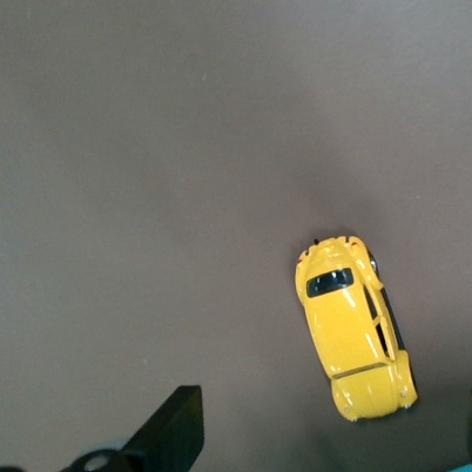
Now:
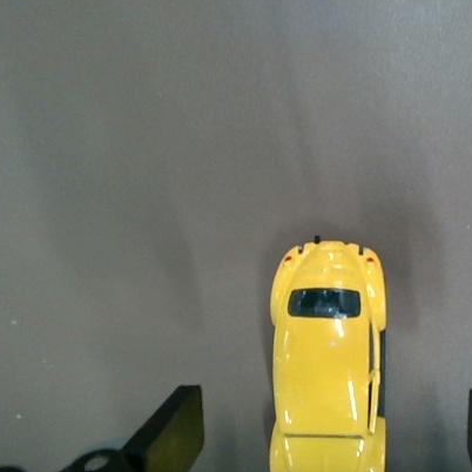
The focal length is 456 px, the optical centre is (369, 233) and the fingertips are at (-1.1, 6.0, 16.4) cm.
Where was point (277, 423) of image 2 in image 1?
[328, 372]
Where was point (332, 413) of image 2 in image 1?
[360, 355]
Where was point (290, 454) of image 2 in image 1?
[344, 391]
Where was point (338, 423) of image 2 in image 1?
[366, 359]
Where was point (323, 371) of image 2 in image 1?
[344, 328]
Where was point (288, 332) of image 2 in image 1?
[313, 310]
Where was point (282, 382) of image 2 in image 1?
[320, 343]
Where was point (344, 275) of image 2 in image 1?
[338, 259]
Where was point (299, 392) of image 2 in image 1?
[334, 347]
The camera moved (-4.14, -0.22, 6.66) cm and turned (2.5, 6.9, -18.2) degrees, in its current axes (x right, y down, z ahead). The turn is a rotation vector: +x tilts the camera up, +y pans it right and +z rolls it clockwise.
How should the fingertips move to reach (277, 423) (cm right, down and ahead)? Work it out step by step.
In image 1: (328, 372)
Lens distortion: small
Without the rotation = (328, 372) rotated by (-2.5, -6.9, 18.2) degrees = (225, 368)
Parallax in y = 368 - 423 = -55 px
Pixels from centre = 368 - 233 = 135 px
Depth = (focal length * move down - pixels from centre * move ahead) / parallax = (456 * (-0.22) - 135 * 6.66) / (-55) = (-100.32 - 899.1) / (-55) = -999.42 / (-55) = 18.2 cm
Right of the camera = (x - centre x) * depth / focal length = (277 - 369) * 18.2 / 456 = -3.7 cm
Down from the camera = (y - centre y) * depth / focal length = (423 - 233) * 18.2 / 456 = 7.6 cm
Offset = (right, down, depth) - fingertips = (-3.7, 7.6, 18.2) - (-1.1, 6.0, 16.4) = (-2.6, 1.6, 1.8) cm
Would closing now pinch that exact spot? no
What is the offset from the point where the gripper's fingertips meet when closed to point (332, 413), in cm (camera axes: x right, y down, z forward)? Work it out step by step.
In image 1: (360, 355)
Lens distortion: small
Without the rotation = (360, 355) rotated by (-2.5, -6.9, 18.2) degrees = (263, 360)
Parallax in x = 263 - 332 = -69 px
Pixels from centre = 263 - 369 = -106 px
Depth = (focal length * move right - pixels from centre * move ahead) / parallax = (456 * (-4.14) - (-106) * 6.66) / (-69) = (-1887.84 - (-705.96)) / (-69) = -1181.88 / (-69) = 17.1 cm
Right of the camera = (x - centre x) * depth / focal length = (332 - 369) * 17.1 / 456 = -1.4 cm
Down from the camera = (y - centre y) * depth / focal length = (413 - 233) * 17.1 / 456 = 6.8 cm
Offset = (right, down, depth) - fingertips = (-1.4, 6.8, 17.1) - (-1.1, 6.0, 16.4) = (-0.3, 0.8, 0.7) cm
Would closing now pinch that exact spot? maybe
